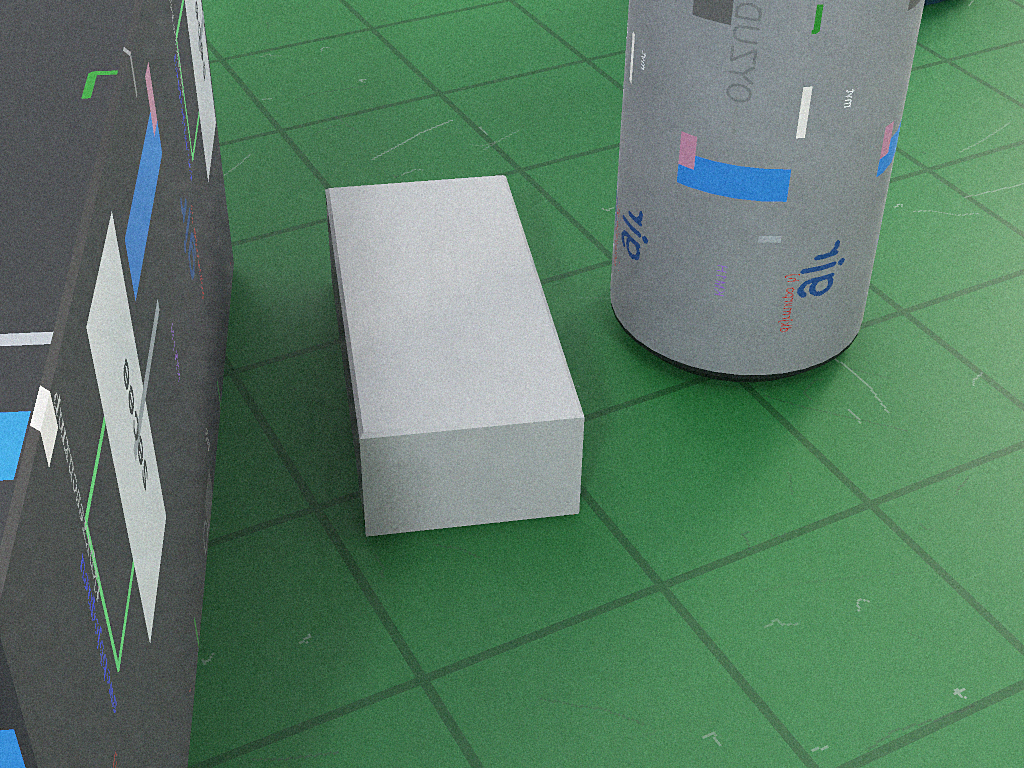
How far into the scene is the box at 450,358, counting from the camera? A rough figure will do. Reply in plain English. The box at 450,358 sits about 27 cm away.
Let me know the depth of point 358,759. A rough figure will do. Reply in plain English. The camera is 23 cm from point 358,759.
Quick one: depth of point 182,749? A rough figure will do. Reply in plain English. Its depth is about 22 cm.
I'd like to know which is nearer the camera: point 14,204 or point 254,406. Reply in plain English. Point 14,204 is closest.
From the camera, how far is point 99,601? A rough figure will do. Reply in plain English. 16 cm from the camera.
distance from the box at 450,358 to point 14,204? A rough figure will do. Reply in plain English. Around 11 cm.
What's the distance from my viewpoint to point 46,623? A rough figure will do. Reply in plain English. Estimated at 14 cm.
